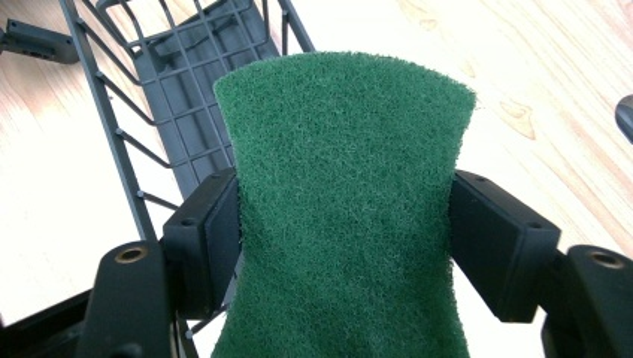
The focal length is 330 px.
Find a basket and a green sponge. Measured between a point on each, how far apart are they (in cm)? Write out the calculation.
Basket: at (154, 66), depth ≈ 20.4 cm
Green sponge: at (348, 121), depth ≈ 8.1 cm
Difference across the image ≈ 12.4 cm
Depth difference = 20.4 - 8.1 = 12.3 cm
Straight-line distance = √(difference across the image² + depth difference²) = √(12.4² + 12.3²) = 17.5 cm
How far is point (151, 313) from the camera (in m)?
0.050
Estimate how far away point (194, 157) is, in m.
0.185
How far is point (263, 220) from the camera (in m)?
0.085
